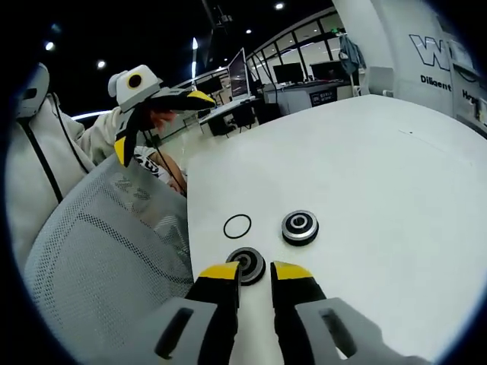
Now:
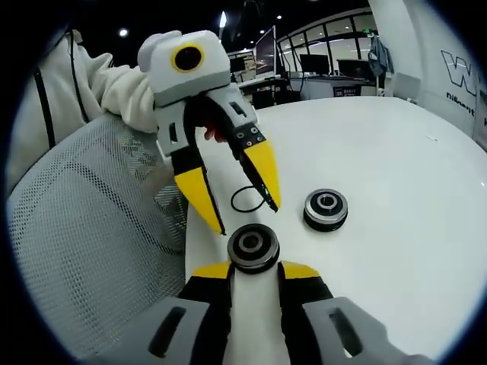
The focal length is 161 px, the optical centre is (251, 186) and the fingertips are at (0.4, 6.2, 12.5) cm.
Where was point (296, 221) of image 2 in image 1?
[277, 240]
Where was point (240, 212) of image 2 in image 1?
[231, 238]
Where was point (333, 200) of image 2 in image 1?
[304, 219]
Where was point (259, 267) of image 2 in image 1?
[250, 280]
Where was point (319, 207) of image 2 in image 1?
[293, 228]
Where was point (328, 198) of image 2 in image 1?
[299, 218]
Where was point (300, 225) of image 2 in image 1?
[281, 243]
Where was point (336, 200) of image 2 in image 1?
[307, 219]
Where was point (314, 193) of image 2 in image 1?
[288, 216]
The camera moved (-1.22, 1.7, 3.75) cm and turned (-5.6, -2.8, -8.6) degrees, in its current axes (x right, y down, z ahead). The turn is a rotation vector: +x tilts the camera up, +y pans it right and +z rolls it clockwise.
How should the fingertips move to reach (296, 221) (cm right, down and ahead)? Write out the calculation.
In image 1: (277, 240)
Lens distortion: small
Corrected for the turn = (277, 240) rotated by (5.6, 2.8, 8.6) degrees = (277, 227)
Disparity in x = 277 − 296 = -19 px
Pixels from centre = 277 − 251 = 26 px
Depth = (focal length × move right − pixels from centre × move ahead) ÷ disparity = (161 × (-1.22) − 26 × 3.75) ÷ (-19) = (-196.42 − 97.5) ÷ (-19) = -293.92 ÷ (-19) = 15.5 cm
Right of the camera ≈ 4.5 cm
Down from the camera ≈ 3.5 cm
Offset = (right, down, depth) − fingertips = (4.5, 3.5, 15.5) − (0.4, 6.2, 12.5) = (4.1, -2.7, 3.0) cm
Between the fingers? no
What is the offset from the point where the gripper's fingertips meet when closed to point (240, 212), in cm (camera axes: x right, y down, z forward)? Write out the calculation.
In image 1: (231, 238)
Lens distortion: small
Corrected for the turn = (231, 238) rotated by (5.6, 2.8, 8.6) degrees = (233, 218)
Disparity in x = 233 − 240 = -7 px, too small to triangulate
Depth by eye ≈ 17.7 cm
Right of the camera = (x − centre x) × depth ÷ focal length = (240 − 251) × 17.7 ÷ 161 = -1.2 cm
Down from the camera = (y − centre y) × depth ÷ focal length = (212 − 186) × 17.7 ÷ 161 = 2.9 cm
Offset = (right, down, depth) − fingertips = (-1.2, 2.9, 17.7) − (0.4, 6.2, 12.5) = (-1.6, -3.3, 5.2) cm
Between the fingers? no
